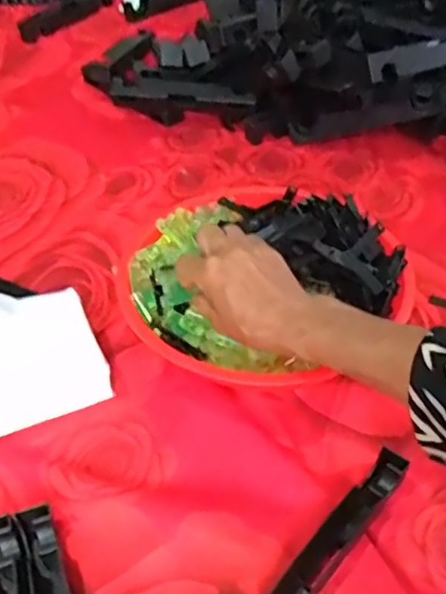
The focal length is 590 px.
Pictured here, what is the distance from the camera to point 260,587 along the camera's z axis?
1.292ft

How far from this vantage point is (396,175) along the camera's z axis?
2.498 ft

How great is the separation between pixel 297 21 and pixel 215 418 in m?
0.56

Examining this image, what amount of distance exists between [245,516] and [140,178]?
46.3 cm

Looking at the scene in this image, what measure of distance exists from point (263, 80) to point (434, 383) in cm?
54.1

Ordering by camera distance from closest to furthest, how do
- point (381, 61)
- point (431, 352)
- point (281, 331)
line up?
point (431, 352) → point (281, 331) → point (381, 61)

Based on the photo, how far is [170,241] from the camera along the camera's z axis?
0.55 metres

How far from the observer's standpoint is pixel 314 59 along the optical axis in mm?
745

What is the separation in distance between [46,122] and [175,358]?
1.810 ft

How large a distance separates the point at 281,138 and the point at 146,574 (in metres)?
0.59

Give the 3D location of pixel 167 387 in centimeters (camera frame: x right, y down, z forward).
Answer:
(-4.9, 8.1, 52.8)

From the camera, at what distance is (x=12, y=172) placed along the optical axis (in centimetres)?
80.6

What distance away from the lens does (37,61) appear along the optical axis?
1053mm

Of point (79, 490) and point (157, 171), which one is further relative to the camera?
point (157, 171)

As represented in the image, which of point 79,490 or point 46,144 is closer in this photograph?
point 79,490

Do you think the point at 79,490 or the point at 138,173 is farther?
the point at 138,173

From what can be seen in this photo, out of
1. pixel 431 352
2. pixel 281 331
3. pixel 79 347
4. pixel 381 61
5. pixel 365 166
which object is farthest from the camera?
pixel 365 166

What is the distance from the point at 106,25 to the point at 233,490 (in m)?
0.95

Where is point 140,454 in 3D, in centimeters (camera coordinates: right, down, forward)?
(-6.7, 12.8, 47.9)

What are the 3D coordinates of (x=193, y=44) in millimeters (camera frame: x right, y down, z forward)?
(-36, -329, 848)

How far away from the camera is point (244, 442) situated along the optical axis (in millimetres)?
472

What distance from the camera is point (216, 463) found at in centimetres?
46.3

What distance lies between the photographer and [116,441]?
1.612ft
